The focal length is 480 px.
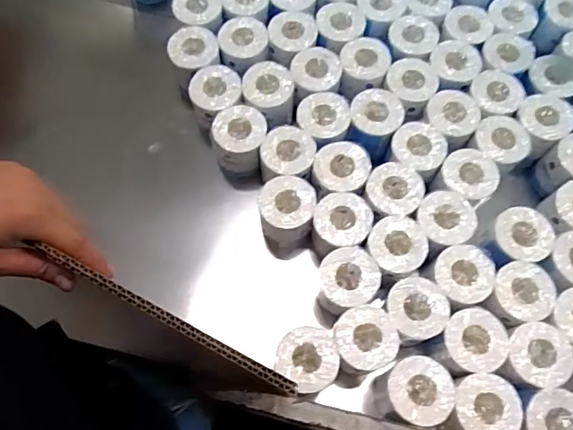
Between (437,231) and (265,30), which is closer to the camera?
(437,231)

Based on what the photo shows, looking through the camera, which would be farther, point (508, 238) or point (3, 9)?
point (3, 9)

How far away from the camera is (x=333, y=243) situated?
2.617 ft

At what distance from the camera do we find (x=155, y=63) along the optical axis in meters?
1.08

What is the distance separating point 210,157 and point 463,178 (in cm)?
48.3

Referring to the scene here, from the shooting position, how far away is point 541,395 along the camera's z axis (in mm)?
708

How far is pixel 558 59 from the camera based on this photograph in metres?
0.97

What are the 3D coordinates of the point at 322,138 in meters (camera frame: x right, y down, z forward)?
(0.066, -0.139, 0.879)

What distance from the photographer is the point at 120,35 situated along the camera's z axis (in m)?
1.15

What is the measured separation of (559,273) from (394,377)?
1.097 feet

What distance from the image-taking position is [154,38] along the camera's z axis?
1.12 meters

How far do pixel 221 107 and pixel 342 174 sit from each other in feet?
0.84

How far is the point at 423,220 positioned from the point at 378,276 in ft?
0.43

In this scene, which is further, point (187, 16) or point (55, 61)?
point (55, 61)

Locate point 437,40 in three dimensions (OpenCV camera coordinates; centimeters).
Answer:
(30.3, -34.8, 96.5)

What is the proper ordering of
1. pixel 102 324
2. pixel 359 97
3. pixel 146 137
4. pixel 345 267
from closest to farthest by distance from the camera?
1. pixel 102 324
2. pixel 345 267
3. pixel 359 97
4. pixel 146 137

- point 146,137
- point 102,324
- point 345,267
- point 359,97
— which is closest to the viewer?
point 102,324

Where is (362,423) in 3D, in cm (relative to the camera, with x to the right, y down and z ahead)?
(10.1, 28.0, 64.8)

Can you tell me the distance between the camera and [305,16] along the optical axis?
98.0 centimetres

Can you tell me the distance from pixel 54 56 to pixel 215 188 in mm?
609

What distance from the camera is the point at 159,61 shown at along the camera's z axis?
1076mm

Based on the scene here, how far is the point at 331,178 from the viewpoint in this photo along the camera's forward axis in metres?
0.84

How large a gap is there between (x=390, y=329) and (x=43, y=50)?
42.45 inches
